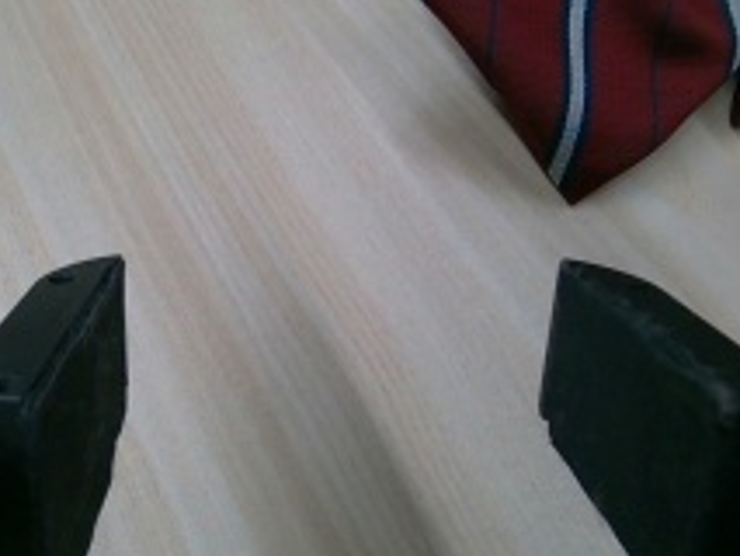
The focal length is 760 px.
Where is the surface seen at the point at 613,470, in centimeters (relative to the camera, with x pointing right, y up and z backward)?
(2.7, -2.1, -9.0)

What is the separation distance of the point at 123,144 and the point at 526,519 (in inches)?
4.87

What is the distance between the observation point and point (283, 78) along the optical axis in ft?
0.615

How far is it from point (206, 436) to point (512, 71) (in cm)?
10.1

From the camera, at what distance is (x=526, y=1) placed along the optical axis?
0.164 metres

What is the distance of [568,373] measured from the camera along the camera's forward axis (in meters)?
0.099

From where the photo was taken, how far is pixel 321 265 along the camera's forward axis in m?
0.172

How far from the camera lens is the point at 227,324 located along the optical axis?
16.6cm

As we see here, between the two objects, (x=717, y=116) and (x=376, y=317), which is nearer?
(x=376, y=317)

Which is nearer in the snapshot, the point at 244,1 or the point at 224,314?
the point at 224,314

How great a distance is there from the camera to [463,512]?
15.7 cm

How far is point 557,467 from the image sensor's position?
162 millimetres

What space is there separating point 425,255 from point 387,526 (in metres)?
0.059

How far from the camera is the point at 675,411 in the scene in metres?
0.078

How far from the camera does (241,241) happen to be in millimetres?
173

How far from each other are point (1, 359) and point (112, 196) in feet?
0.361

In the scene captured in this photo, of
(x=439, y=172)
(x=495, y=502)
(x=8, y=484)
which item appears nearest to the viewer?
(x=8, y=484)

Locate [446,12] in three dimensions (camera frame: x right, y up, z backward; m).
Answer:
(0.016, 0.056, -0.161)

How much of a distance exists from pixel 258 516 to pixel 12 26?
0.463 ft

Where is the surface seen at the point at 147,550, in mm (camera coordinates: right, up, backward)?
(-45, -55, -150)

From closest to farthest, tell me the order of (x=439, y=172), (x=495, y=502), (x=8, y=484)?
(x=8, y=484)
(x=495, y=502)
(x=439, y=172)

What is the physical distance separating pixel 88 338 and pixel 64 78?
5.00 inches
